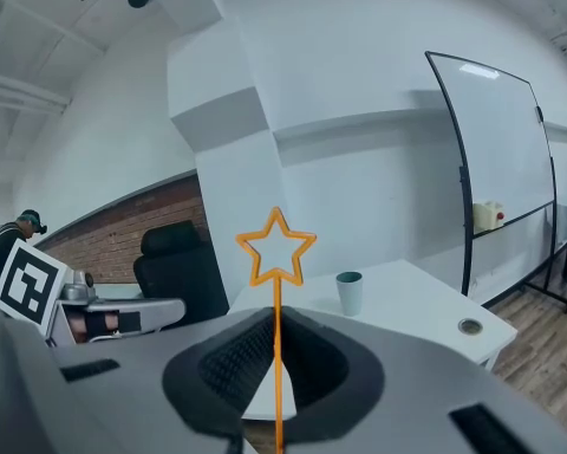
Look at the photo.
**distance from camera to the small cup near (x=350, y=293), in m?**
It's roughly 0.474 m from the lens.

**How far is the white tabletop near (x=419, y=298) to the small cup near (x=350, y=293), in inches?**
Estimated: 9.7 in.

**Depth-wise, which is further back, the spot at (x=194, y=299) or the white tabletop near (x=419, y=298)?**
The spot at (x=194, y=299) is farther.

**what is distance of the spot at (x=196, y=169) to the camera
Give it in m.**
0.807 m, roughly.

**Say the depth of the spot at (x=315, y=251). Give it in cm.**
Close to 98.4 cm.

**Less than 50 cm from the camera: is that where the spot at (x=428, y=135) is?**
no

